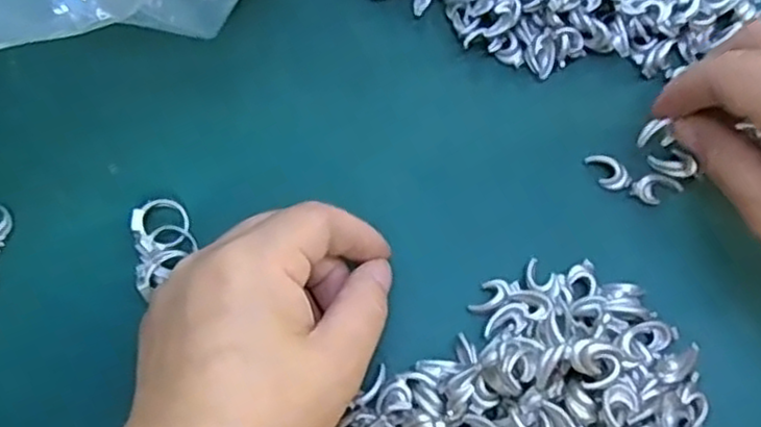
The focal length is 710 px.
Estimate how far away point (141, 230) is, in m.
0.289
